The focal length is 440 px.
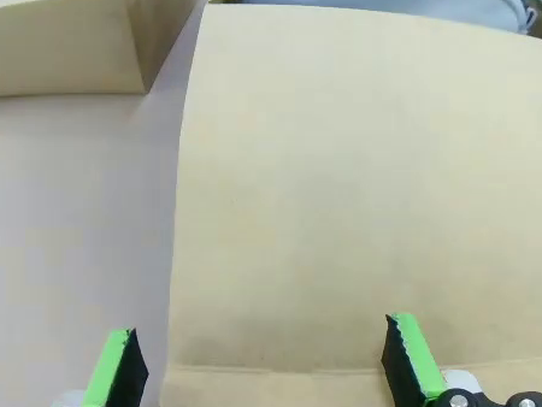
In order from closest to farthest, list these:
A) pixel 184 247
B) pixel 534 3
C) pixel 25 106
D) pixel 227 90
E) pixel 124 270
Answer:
pixel 184 247, pixel 227 90, pixel 124 270, pixel 534 3, pixel 25 106

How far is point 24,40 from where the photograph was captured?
256 mm

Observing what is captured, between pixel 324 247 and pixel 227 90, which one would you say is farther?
pixel 227 90

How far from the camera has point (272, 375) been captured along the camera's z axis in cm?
13.6

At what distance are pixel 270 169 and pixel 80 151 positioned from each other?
0.157m

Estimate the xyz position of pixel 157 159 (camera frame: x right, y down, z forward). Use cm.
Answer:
(-6.9, -2.7, 25.7)

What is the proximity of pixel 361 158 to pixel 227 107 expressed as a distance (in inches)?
2.30

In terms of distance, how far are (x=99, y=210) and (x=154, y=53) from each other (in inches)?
5.14

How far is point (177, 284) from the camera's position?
0.149 meters

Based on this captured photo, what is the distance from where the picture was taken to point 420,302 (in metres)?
0.148

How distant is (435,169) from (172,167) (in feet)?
0.496

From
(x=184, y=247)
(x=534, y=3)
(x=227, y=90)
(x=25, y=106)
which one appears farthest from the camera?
(x=25, y=106)

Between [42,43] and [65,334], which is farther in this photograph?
[42,43]

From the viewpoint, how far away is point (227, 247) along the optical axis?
15.4 centimetres

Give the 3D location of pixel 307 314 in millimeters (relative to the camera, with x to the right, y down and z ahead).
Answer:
(13, 38, 146)

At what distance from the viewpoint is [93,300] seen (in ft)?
0.655

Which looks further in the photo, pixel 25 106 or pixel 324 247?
pixel 25 106

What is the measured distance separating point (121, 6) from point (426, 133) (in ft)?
0.632

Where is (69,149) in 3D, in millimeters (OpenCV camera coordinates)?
(-131, -36, 263)

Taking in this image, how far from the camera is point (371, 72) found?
18.7 cm

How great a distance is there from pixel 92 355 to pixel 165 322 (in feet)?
0.127

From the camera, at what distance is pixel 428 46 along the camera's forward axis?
198 millimetres

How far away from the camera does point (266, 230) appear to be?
0.157 meters
